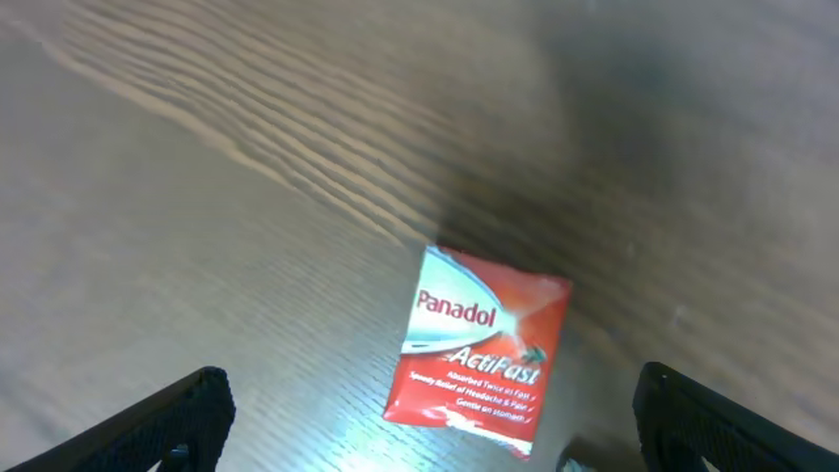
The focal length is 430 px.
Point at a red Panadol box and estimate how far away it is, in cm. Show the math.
Location: (479, 353)
Edge pixels: (458, 427), (500, 265)
Apparent span = √((500 - 458)² + (427 - 265)²) = 167 px
True span ≈ 7.5 cm
Depth = focal length · true span / apparent span = 430 · 7.5 / 167 = 19.3 cm
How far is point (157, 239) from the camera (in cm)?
25.8
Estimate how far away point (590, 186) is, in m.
0.234
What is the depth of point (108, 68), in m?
0.284
